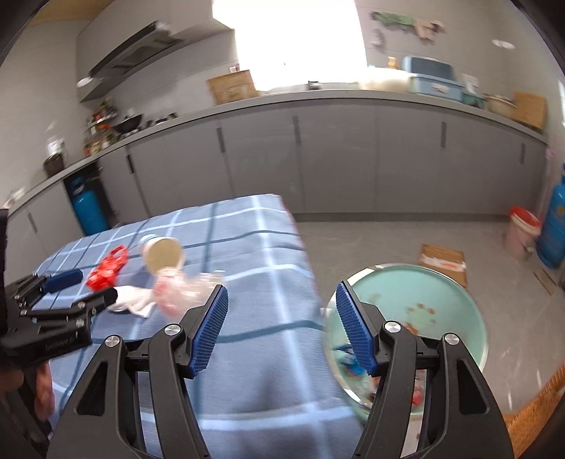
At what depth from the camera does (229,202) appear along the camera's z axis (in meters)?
0.544

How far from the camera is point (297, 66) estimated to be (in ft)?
4.153

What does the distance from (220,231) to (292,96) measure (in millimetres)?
860

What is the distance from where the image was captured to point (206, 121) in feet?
3.567

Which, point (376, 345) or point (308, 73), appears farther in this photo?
point (308, 73)

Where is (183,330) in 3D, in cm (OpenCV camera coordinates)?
(-3.7, 3.8, 7.2)

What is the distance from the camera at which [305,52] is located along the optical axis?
119.6 cm

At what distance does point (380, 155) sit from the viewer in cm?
102.6

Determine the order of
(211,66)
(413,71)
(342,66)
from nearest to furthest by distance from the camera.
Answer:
(413,71)
(342,66)
(211,66)

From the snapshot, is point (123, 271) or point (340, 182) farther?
point (340, 182)

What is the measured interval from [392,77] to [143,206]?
6.294 ft

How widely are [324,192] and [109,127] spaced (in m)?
1.790

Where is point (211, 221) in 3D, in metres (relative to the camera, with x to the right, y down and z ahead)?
(-0.152, -0.024, 0.472)

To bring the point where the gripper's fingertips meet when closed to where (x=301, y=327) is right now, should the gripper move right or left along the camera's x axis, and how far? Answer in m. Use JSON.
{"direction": "right", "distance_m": 0.022}

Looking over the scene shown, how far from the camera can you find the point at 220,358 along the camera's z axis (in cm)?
19.9

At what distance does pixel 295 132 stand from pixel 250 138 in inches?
9.62

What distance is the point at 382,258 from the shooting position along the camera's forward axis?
0.998 m

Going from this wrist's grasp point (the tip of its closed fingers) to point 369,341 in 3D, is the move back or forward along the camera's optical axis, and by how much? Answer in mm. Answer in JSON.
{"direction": "back", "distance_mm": 61}

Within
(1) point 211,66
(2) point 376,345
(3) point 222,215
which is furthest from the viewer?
(1) point 211,66

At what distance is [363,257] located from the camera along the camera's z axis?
102.9 cm

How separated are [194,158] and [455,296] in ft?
4.537

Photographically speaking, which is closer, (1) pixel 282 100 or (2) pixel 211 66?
(1) pixel 282 100

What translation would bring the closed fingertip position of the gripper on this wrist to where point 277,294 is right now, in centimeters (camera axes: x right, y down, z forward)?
(-0.4, 4.2, 13.9)

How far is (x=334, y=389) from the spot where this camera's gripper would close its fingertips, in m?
0.118

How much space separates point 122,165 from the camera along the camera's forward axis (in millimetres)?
1327

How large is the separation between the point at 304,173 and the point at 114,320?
3.628 ft

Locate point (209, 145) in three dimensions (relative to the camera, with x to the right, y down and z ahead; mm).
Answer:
(-410, -507, 1169)
